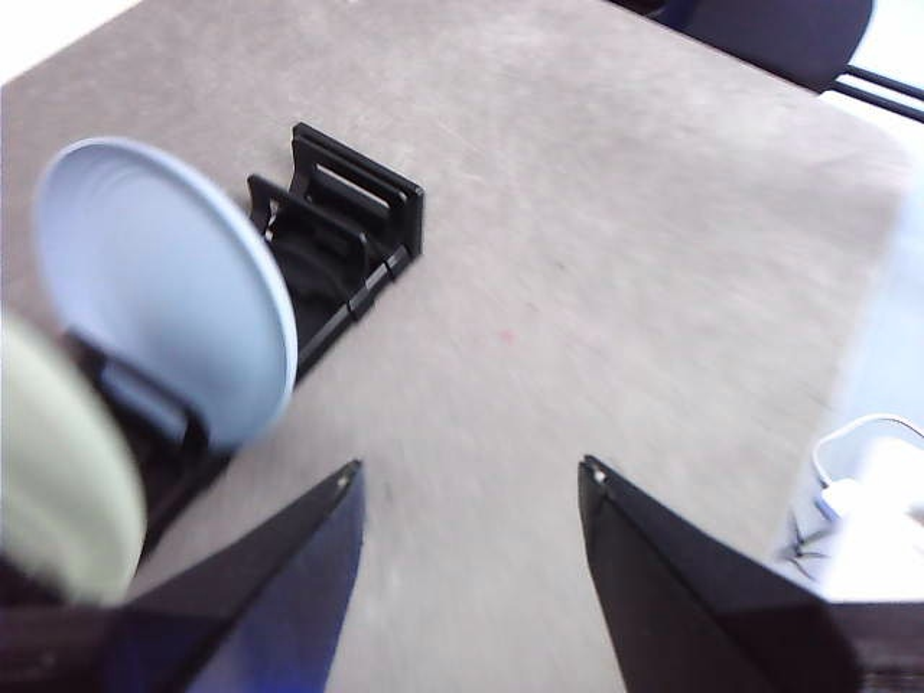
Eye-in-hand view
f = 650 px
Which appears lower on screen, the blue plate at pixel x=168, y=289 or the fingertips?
the fingertips
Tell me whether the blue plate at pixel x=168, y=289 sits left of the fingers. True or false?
true
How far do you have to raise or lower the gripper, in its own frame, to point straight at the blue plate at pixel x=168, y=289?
0.038 metres down
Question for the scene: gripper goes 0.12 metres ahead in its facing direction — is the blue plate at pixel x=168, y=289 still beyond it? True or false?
true
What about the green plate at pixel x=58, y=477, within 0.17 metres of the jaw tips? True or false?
false
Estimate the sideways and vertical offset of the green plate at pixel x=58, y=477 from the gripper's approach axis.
0.229 metres to the left, 0.123 metres down
